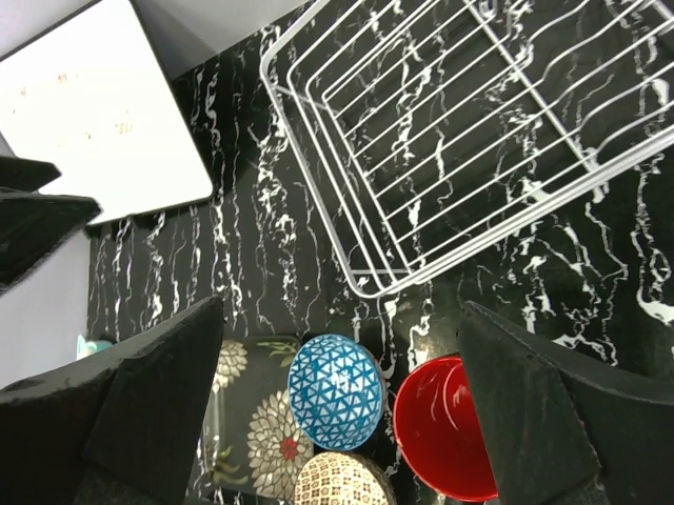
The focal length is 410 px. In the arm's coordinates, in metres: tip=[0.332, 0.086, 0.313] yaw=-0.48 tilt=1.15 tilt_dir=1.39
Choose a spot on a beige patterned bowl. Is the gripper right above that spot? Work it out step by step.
Beige patterned bowl: at (335, 478)
Spot straight below the gripper: (510, 324)
Offset right in the picture ≈ -0.165 m
Offset up in the picture ≈ -0.149 m
Picture right, in the arm's axes = (cos(yaw), sin(yaw)) = (cos(-0.48), sin(-0.48)) = (0.887, -0.462)
Picture up, in the arm's axes = (-sin(yaw), cos(yaw)) = (0.462, 0.887)
Move = offset right · picture right + offset up · picture up = -0.165 · (0.887, -0.462) + (-0.149) · (0.462, 0.887) = (-0.215, -0.056) m
Target = tip + move = (0.332, 0.086) + (-0.215, -0.056) = (0.117, 0.030) m
Distance to move = √((-0.215)² + (-0.056)²) = 0.222 m
Lined up (within 0.02 m)? 0.222 ≥ 0.02, so no
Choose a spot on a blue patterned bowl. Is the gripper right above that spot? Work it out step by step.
Blue patterned bowl: at (335, 384)
Spot straight below the gripper: (510, 324)
Offset right in the picture ≈ -0.177 m
Offset up in the picture ≈ -0.061 m
Picture right, in the arm's axes = (cos(yaw), sin(yaw)) = (cos(-0.48), sin(-0.48)) = (0.887, -0.462)
Picture up, in the arm's axes = (-sin(yaw), cos(yaw)) = (0.462, 0.887)
Move = offset right · picture right + offset up · picture up = -0.177 · (0.887, -0.462) + (-0.061) · (0.462, 0.887) = (-0.185, 0.028) m
Target = tip + move = (0.332, 0.086) + (-0.185, 0.028) = (0.147, 0.114) m
Distance to move = √((-0.185)² + 0.028²) = 0.187 m
Lined up (within 0.02 m)? 0.187 ≥ 0.02, so no
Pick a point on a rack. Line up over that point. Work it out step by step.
Rack: at (443, 121)
Spot straight below the gripper: (510, 324)
Offset right in the picture ≈ -0.050 m
Offset up in the picture ≈ 0.223 m
Picture right, in the arm's axes = (cos(yaw), sin(yaw)) = (cos(-0.48), sin(-0.48)) = (0.887, -0.462)
Picture up, in the arm's axes = (-sin(yaw), cos(yaw)) = (0.462, 0.887)
Move = offset right · picture right + offset up · picture up = -0.050 · (0.887, -0.462) + 0.223 · (0.462, 0.887) = (0.059, 0.221) m
Target = tip + move = (0.332, 0.086) + (0.059, 0.221) = (0.391, 0.307) m
Distance to move = √(0.059² + 0.221²) = 0.229 m
Lined up already (within 0.02 m)? 0.229 ≥ 0.02, so no
